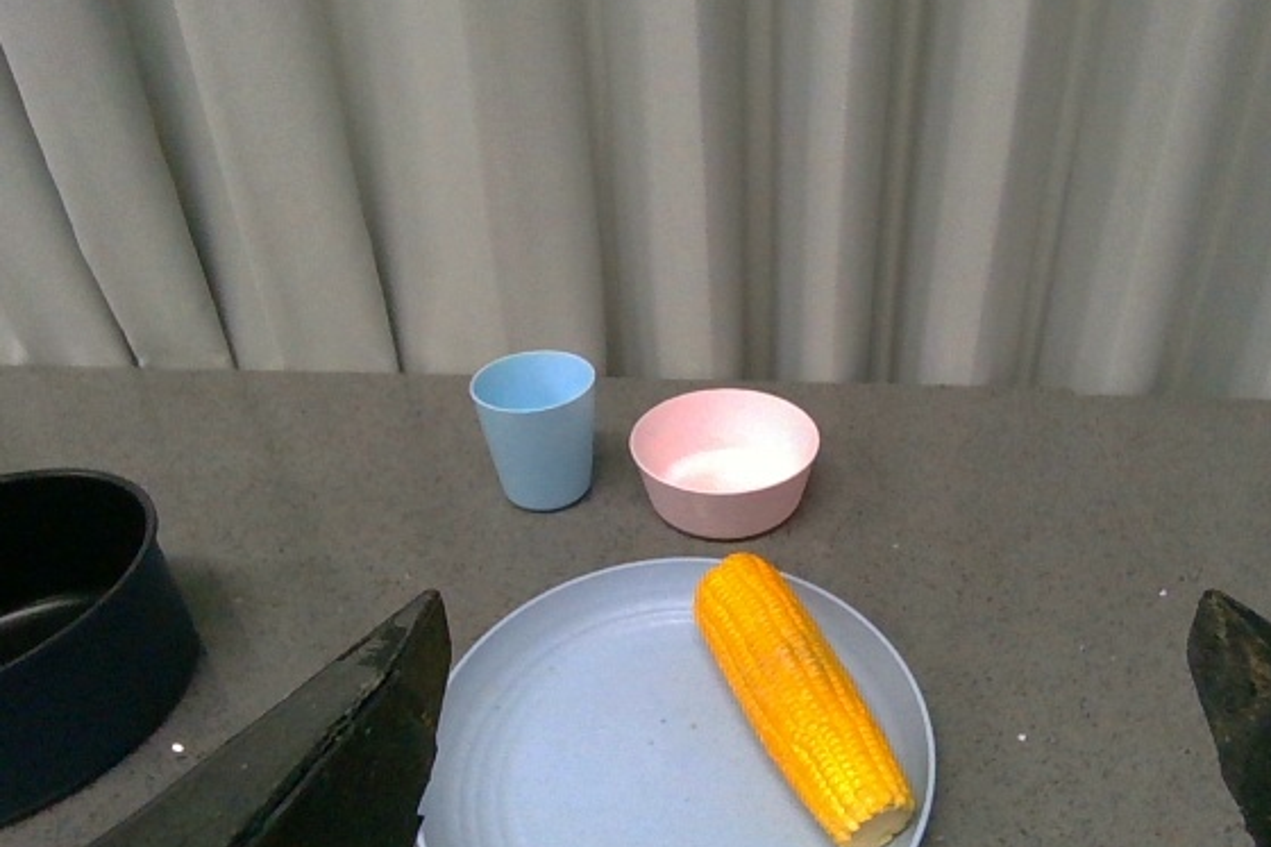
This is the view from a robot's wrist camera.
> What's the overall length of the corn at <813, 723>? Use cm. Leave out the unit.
15.0
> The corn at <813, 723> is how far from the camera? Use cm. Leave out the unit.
37.7
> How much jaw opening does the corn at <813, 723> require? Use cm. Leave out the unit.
4.8
